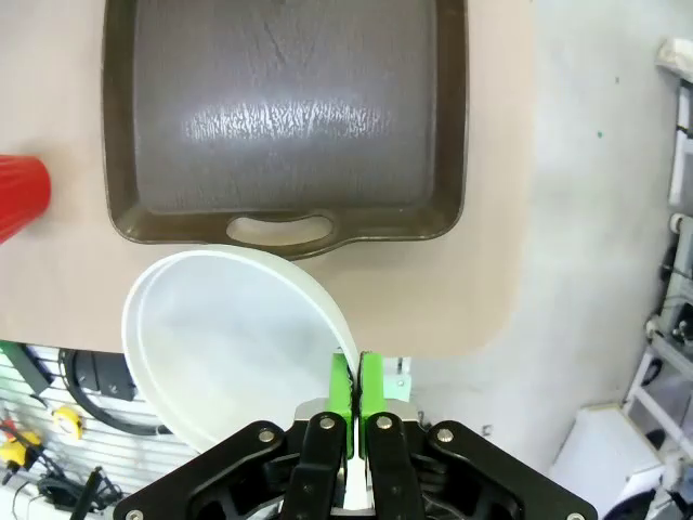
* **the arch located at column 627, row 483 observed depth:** Not found.
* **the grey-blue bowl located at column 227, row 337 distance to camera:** 6.8 inches.
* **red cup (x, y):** column 18, row 198
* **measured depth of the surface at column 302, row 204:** 12.3 inches.
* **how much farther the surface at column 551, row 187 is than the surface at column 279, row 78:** 37.5 inches.
